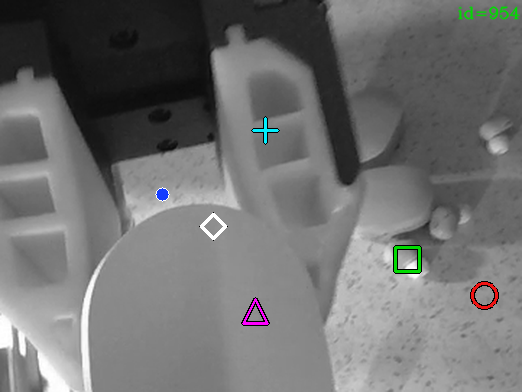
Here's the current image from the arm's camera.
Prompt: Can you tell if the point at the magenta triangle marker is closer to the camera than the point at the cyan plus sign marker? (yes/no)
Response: yes

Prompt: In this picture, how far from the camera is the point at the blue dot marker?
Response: 41.5 centimetres, roughly.

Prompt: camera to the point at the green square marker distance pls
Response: Estimated at 32.4 centimetres.

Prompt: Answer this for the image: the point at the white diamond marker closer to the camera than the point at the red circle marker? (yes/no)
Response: yes

